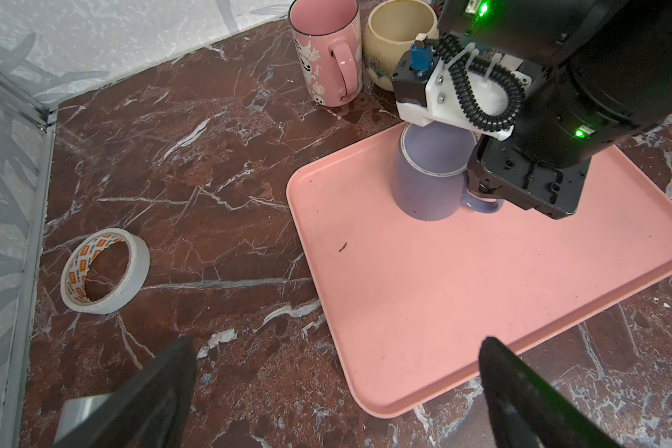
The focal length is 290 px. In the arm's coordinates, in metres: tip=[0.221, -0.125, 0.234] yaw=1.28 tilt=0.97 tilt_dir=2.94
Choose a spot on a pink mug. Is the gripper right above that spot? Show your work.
Pink mug: pixel (325, 9)
Spot straight below the gripper: (364, 361)
Gap right in the image ≈ -0.029 m
Gap up in the image ≈ 0.377 m
Image right, in the arm's axes = (cos(yaw), sin(yaw)) = (cos(1.28), sin(1.28)) = (0.287, 0.958)
Image up, in the arm's axes = (-sin(yaw), cos(yaw)) = (-0.958, 0.287)
Move = gap right × image right + gap up × image up = -0.029 × (0.287, 0.958) + 0.377 × (-0.958, 0.287) = (-0.369, 0.080) m
Goal = tip + move = (0.221, -0.125) + (-0.369, 0.080) = (-0.148, -0.045) m
Length of the move = √((-0.369)² + 0.080²) = 0.378 m
Lined up (within 0.02 m)? 0.378 ≥ 0.02, so no
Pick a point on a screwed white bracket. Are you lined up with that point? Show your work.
Screwed white bracket: pixel (442, 109)
Spot straight below the gripper: (364, 361)
Gap right in the image ≈ 0.069 m
Gap up in the image ≈ 0.149 m
Image right, in the arm's axes = (cos(yaw), sin(yaw)) = (cos(1.28), sin(1.28)) = (0.287, 0.958)
Image up, in the arm's axes = (-sin(yaw), cos(yaw)) = (-0.958, 0.287)
Move = gap right × image right + gap up × image up = 0.069 × (0.287, 0.958) + 0.149 × (-0.958, 0.287) = (-0.123, 0.109) m
Goal = tip + move = (0.221, -0.125) + (-0.123, 0.109) = (0.098, -0.016) m
Length of the move = √((-0.123)² + 0.109²) = 0.164 m
Lined up (within 0.02 m)? 0.164 ≥ 0.02, so no
